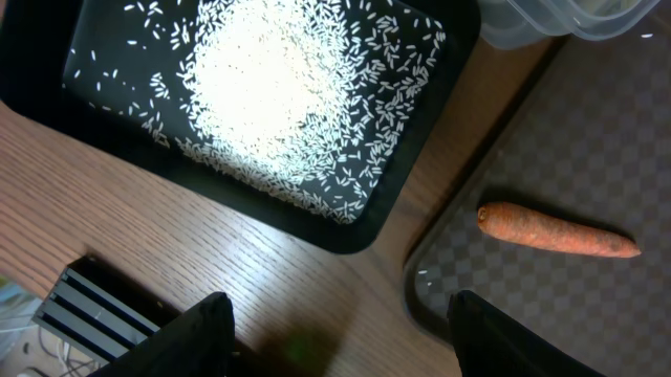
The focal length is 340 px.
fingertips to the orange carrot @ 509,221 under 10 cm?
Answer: No.
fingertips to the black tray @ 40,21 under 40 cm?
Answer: Yes.
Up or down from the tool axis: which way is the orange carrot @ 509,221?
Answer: Down.
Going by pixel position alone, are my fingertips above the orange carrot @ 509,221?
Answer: No.
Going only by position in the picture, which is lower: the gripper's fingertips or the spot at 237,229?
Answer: The gripper's fingertips.
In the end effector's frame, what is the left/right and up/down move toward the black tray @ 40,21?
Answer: Left by 19.7 cm, up by 7.4 cm.
